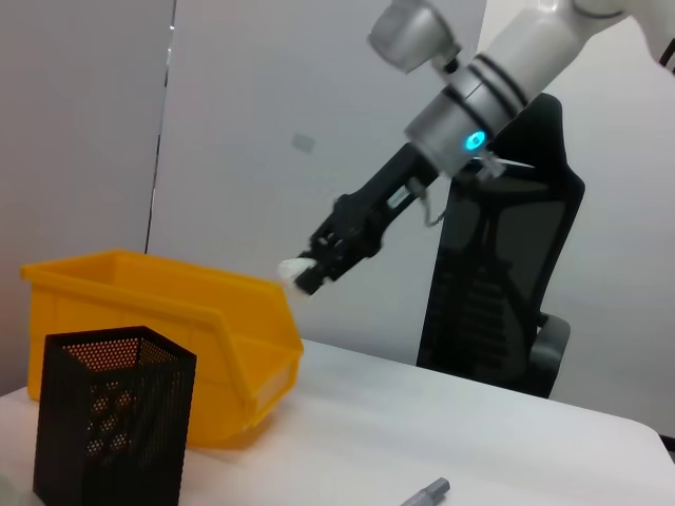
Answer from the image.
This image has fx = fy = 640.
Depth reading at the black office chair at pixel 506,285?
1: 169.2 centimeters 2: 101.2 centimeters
1
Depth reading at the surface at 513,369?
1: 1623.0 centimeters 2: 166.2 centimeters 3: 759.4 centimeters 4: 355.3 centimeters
2
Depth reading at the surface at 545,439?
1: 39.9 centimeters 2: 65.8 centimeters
2
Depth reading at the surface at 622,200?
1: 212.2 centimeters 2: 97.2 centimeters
1
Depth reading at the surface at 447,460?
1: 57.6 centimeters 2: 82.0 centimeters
1
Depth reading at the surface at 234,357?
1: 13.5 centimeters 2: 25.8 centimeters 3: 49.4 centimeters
3
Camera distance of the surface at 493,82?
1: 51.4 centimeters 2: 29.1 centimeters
1
